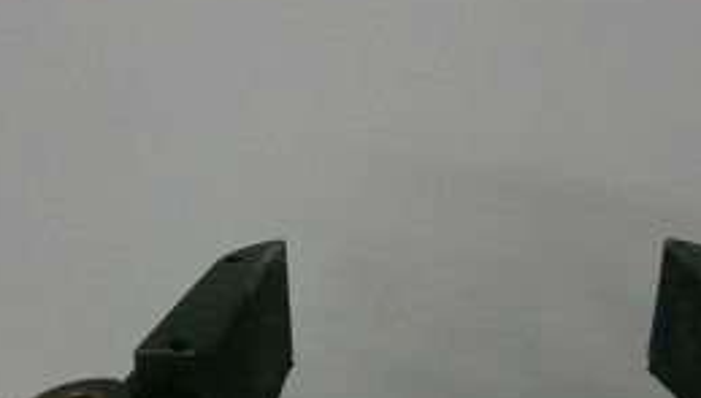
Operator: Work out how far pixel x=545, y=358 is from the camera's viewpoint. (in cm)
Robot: About 12.3 cm
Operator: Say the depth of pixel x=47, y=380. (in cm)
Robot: About 14.0 cm
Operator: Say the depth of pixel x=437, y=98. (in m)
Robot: About 0.185 m
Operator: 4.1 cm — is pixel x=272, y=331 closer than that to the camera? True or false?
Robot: False
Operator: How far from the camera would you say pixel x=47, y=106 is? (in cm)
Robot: About 21.0 cm
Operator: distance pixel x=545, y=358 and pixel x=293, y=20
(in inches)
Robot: About 6.2 in
